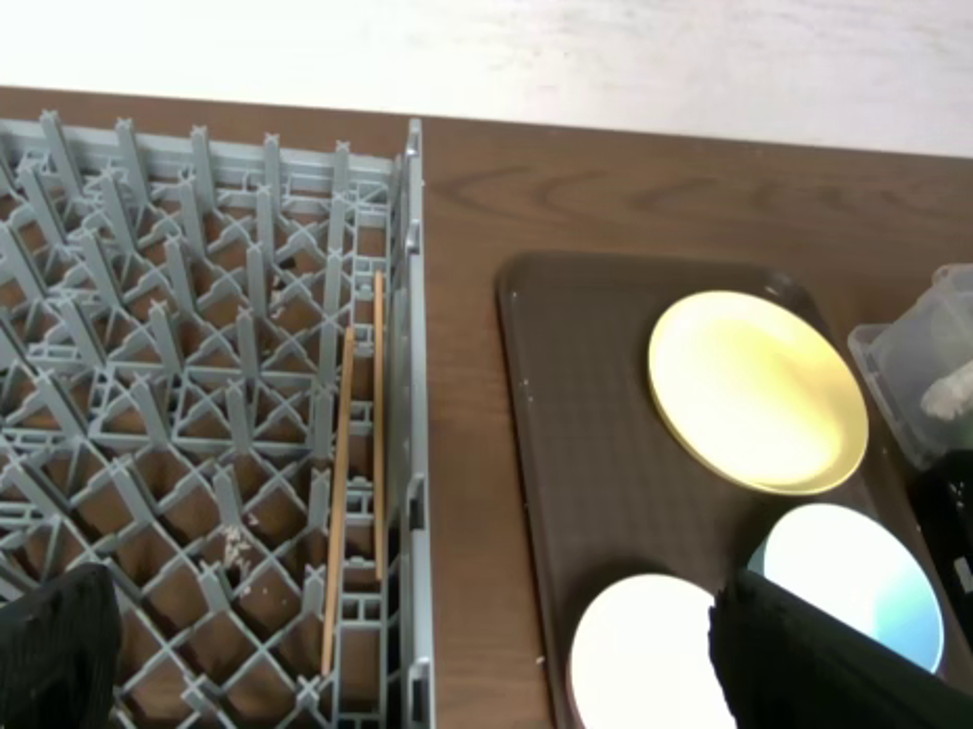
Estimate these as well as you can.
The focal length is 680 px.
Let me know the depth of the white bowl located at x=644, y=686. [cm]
42.3 cm.
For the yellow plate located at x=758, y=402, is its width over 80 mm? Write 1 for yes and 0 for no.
1
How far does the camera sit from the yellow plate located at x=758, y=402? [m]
0.553 m.
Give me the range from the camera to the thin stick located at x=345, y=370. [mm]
494 mm.
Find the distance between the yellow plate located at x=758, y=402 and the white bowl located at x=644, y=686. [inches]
10.0 in.
